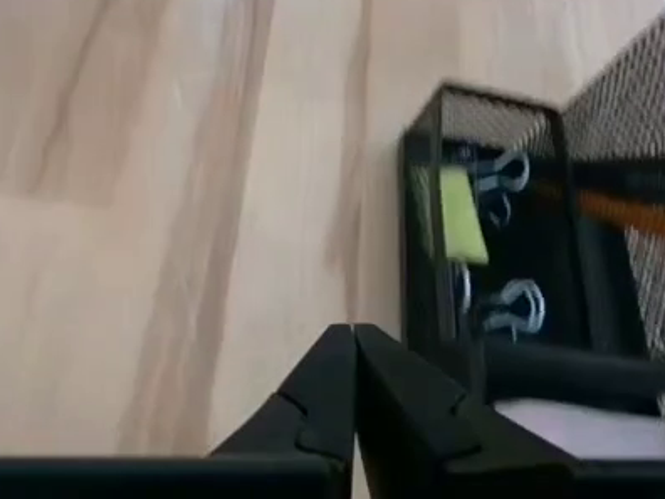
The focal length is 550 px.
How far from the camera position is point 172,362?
0.576 feet

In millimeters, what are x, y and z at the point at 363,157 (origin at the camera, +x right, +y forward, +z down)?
(13, 232, -39)

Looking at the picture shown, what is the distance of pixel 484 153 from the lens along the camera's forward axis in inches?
9.03

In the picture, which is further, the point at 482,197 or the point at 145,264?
the point at 482,197

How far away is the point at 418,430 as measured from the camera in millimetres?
64

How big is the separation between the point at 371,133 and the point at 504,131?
0.056m

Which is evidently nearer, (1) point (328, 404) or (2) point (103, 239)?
(1) point (328, 404)

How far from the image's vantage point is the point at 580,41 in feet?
1.009

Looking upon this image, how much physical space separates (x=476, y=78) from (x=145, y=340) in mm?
199

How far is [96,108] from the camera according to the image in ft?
0.661

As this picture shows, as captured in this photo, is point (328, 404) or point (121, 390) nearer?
point (328, 404)

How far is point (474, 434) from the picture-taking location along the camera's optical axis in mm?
63

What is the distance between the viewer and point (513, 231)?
21.8cm

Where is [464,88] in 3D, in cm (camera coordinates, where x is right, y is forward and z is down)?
(5.6, 23.6, -6.9)

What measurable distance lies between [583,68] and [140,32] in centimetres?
22.7

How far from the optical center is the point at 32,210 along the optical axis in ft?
0.589

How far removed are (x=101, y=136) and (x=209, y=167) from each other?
41 mm

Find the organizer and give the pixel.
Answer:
(546, 284)
